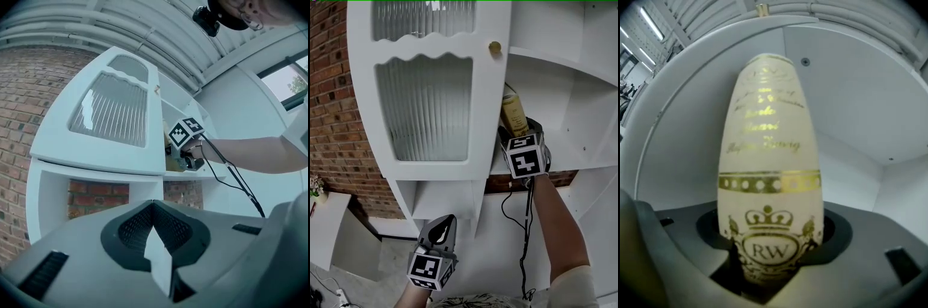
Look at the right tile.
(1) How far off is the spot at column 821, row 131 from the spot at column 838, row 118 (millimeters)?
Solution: 71 mm.
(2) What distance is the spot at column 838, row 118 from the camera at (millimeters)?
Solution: 176 mm.
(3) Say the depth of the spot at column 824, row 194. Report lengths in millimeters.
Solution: 214 mm.
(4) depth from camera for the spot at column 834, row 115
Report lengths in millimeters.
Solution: 174 mm.
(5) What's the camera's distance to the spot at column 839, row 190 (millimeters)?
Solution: 210 mm.
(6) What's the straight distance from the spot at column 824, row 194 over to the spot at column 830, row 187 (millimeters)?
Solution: 24 mm.
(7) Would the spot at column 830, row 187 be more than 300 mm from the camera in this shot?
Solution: No.
